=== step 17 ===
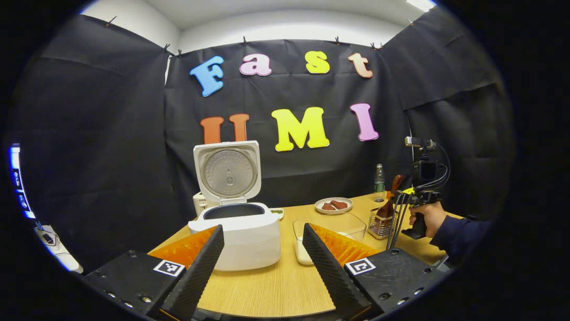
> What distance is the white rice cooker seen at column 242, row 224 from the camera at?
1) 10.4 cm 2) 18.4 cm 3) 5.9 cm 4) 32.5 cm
4) 32.5 cm
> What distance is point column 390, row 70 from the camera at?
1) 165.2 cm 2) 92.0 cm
2) 92.0 cm
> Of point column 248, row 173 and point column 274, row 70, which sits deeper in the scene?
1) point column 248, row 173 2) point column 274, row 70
2) point column 274, row 70
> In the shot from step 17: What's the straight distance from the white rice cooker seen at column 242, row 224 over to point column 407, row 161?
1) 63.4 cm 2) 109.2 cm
2) 109.2 cm
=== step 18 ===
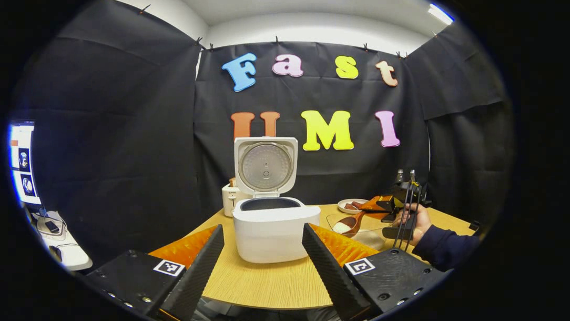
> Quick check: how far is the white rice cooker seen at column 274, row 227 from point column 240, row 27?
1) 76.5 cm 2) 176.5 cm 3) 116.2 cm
2) 176.5 cm
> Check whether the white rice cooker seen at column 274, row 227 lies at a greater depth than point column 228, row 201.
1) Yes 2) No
2) No
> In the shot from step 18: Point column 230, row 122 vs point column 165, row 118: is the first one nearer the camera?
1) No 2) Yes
1) No
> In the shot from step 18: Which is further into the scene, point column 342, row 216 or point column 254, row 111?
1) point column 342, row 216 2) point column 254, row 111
2) point column 254, row 111
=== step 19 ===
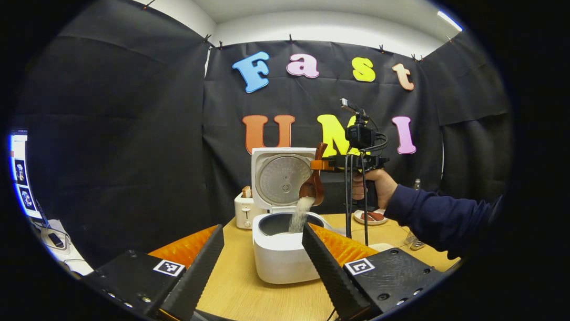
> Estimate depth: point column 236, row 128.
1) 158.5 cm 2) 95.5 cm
2) 95.5 cm
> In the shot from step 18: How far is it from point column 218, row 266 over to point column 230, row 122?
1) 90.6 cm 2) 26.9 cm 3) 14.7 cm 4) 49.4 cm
1) 90.6 cm
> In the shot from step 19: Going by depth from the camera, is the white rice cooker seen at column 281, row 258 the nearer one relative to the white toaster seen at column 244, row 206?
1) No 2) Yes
2) Yes
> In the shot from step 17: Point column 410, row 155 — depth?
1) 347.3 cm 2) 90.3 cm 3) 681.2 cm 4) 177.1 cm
2) 90.3 cm
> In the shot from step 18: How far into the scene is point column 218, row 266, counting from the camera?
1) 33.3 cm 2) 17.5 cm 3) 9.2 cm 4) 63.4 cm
1) 33.3 cm
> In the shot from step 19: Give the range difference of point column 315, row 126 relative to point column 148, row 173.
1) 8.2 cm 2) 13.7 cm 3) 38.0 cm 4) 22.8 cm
3) 38.0 cm
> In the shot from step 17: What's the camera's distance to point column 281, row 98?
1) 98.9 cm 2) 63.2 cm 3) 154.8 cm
1) 98.9 cm
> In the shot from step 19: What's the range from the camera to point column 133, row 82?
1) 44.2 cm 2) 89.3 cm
1) 44.2 cm
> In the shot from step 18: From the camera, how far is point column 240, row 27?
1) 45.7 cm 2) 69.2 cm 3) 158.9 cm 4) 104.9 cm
4) 104.9 cm
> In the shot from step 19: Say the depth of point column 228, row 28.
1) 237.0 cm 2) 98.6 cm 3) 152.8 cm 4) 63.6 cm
2) 98.6 cm
